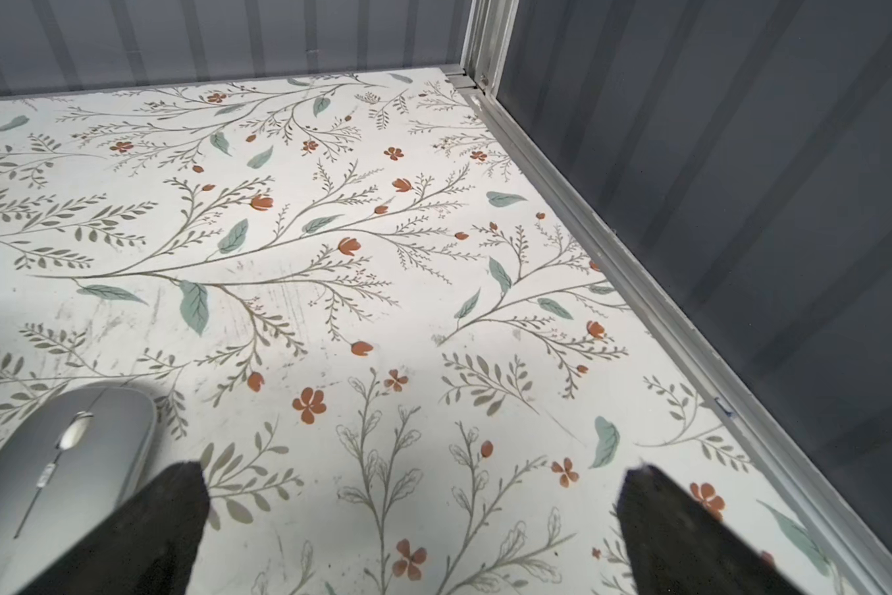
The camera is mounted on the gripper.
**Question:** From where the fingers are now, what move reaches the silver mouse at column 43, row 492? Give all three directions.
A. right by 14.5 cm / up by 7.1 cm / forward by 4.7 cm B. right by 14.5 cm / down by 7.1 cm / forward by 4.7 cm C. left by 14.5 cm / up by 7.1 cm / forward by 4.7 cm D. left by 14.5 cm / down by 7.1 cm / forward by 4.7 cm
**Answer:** D

